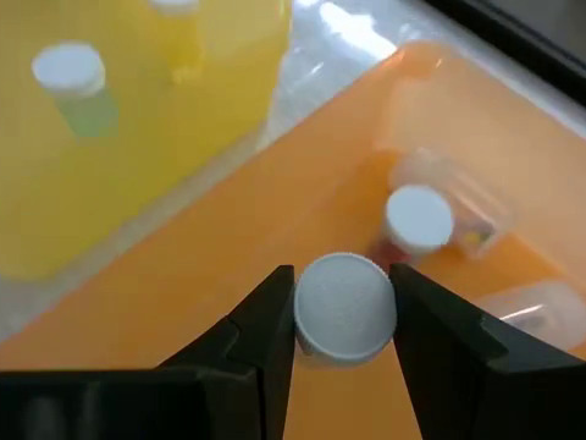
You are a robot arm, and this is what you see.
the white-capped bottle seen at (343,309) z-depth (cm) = 9.4
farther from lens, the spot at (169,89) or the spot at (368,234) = spot at (368,234)
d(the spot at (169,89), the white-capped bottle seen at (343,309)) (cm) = 13.7
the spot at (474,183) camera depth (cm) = 20.8
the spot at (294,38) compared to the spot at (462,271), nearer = spot at (462,271)
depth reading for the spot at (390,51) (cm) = 30.7
